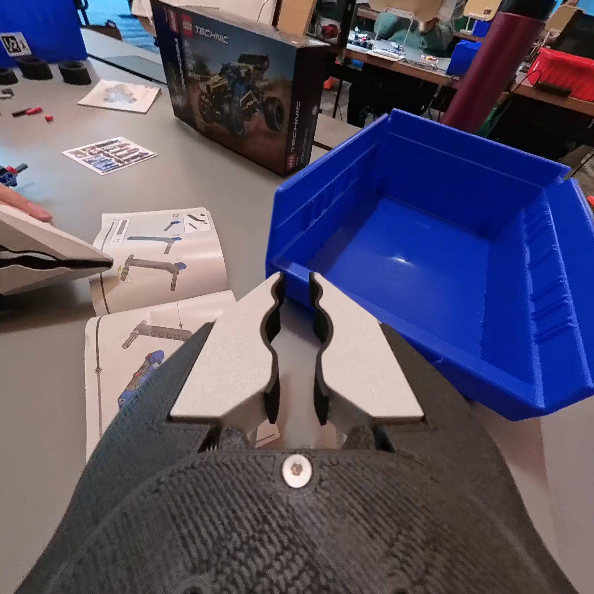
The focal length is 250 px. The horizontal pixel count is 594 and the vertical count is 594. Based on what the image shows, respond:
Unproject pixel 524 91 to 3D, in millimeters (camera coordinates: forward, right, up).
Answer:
(1095, 1000, 902)

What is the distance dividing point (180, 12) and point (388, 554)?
516 mm

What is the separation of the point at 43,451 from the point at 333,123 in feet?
2.19

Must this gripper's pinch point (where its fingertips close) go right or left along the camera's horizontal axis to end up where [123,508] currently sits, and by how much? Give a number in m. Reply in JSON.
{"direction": "left", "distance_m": 0.031}

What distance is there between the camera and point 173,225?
0.843 ft

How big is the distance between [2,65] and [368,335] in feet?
2.67

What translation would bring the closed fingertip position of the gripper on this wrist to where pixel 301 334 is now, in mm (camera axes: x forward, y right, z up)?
(63, 4, -47)

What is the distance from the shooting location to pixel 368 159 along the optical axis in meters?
0.30

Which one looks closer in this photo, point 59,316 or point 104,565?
point 104,565

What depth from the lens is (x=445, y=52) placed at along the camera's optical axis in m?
1.66

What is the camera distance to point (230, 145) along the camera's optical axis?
0.40 meters

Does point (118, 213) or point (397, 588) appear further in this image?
point (118, 213)

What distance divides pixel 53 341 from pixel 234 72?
363mm

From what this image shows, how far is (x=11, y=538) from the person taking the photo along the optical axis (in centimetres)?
12.1

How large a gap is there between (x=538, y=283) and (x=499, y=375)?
11.2cm

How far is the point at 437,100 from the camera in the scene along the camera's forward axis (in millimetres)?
1273

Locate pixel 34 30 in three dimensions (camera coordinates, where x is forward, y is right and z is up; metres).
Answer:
(0.475, -0.500, 0.509)

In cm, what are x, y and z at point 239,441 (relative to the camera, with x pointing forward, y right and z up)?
(5.7, -1.3, -3.3)

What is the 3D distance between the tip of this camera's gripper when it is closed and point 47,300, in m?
0.20

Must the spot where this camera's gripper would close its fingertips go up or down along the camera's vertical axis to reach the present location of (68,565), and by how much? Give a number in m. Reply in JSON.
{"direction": "down", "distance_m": 0.056}

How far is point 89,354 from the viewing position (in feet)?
0.54

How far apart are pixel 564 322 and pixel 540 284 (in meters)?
0.06

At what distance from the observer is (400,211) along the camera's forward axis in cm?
36.0

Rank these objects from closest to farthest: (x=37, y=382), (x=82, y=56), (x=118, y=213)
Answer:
(x=37, y=382), (x=118, y=213), (x=82, y=56)

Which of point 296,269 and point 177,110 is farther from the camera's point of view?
point 177,110

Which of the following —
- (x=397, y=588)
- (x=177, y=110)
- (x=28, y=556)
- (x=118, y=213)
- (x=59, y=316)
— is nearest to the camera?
(x=397, y=588)

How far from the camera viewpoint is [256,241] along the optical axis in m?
0.28
